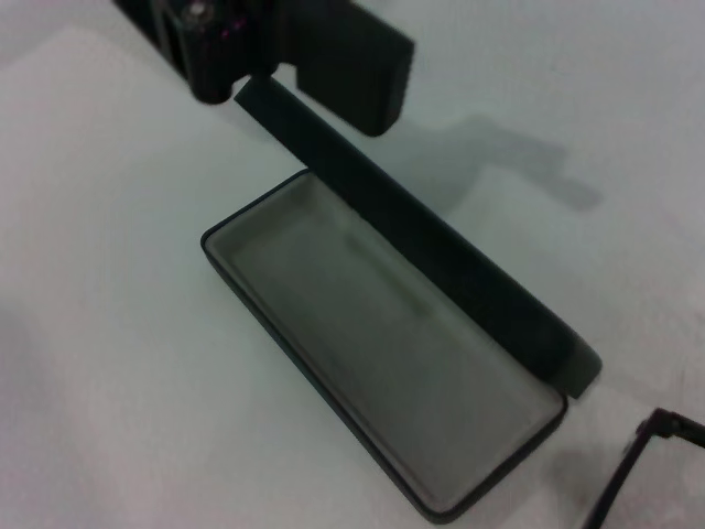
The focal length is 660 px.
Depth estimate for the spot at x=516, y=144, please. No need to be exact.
about 0.31m
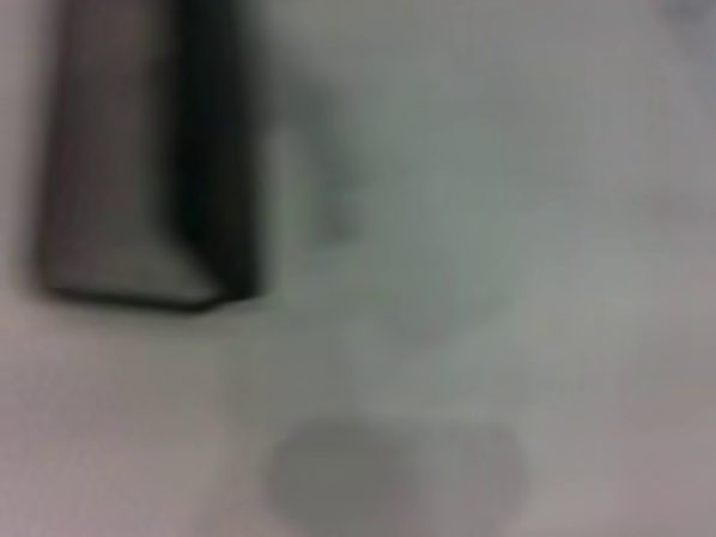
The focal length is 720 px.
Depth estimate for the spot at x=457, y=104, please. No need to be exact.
about 0.35m
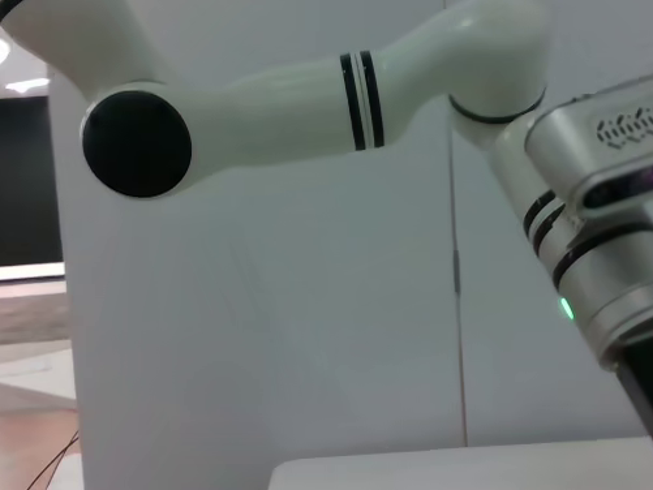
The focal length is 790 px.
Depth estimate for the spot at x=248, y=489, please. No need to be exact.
about 0.78m
